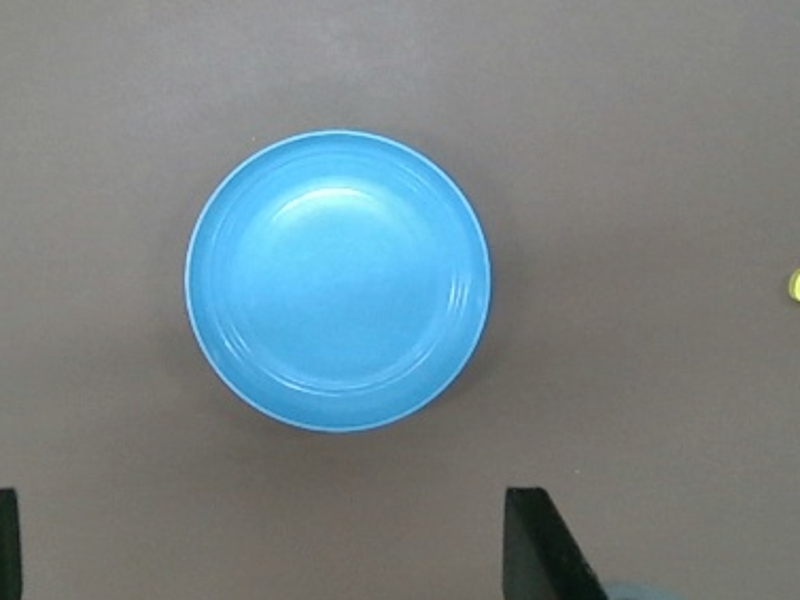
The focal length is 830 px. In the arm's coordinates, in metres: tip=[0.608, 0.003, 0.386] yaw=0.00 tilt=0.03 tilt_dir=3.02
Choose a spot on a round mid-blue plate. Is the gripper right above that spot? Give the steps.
Round mid-blue plate: pixel (336, 255)
Where the gripper would land: (319, 240)
Offset right in the picture ≈ 0.011 m
Offset up in the picture ≈ -0.011 m
Picture right, in the arm's axes = (cos(yaw), sin(yaw)) = (cos(0.00), sin(0.00)) = (1.000, 0.000)
Picture up, in the arm's axes = (-sin(yaw), cos(yaw)) = (0.000, 1.000)
Move = offset right × picture right + offset up × picture up = 0.011 × (1.000, 0.000) + (-0.011) × (0.000, 1.000) = (0.011, -0.011) m
New position = tip + move = (0.608, 0.003) + (0.011, -0.011) = (0.619, -0.008) m
Distance to move = √(0.011² + (-0.011)²) = 0.016 m
Lined up (within 0.02 m)? 0.016 < 0.02, so yes
